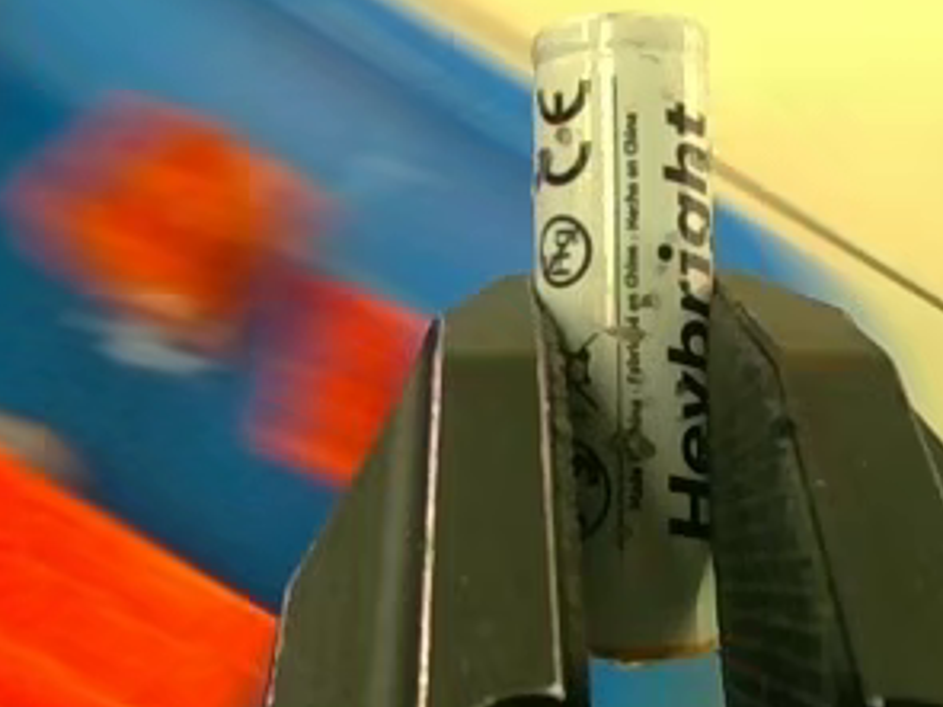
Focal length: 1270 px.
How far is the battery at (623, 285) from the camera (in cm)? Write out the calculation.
Real span ≈ 4.6 cm
Edges: (623, 14), (623, 654)
Span in pixels = 654 − 14 = 640 px
Depth = focal length × real span ÷ span in pixels = 1270 × 4.6 ÷ 640 = 9.1 cm
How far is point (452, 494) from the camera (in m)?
0.07
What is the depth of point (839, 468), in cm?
6.8
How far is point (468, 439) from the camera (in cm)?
7.1
